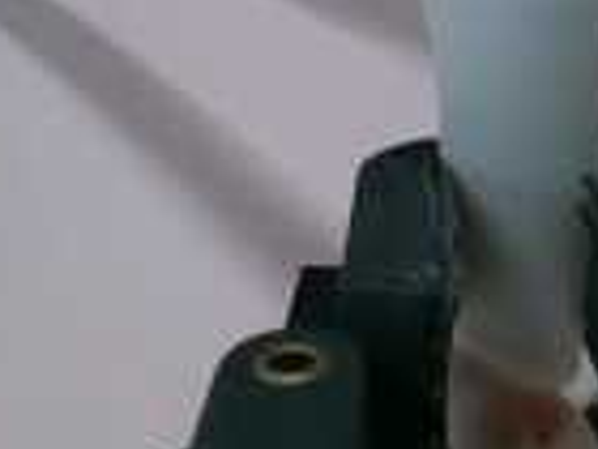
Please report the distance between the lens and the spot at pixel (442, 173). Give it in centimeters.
9.5 cm
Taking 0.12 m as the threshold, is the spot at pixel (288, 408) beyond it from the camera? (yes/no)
No
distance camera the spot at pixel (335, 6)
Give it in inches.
7.5 in
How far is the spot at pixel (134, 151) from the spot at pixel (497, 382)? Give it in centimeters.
8.7 cm
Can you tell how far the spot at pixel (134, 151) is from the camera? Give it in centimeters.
17.2 cm
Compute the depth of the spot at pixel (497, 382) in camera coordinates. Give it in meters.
0.112 m
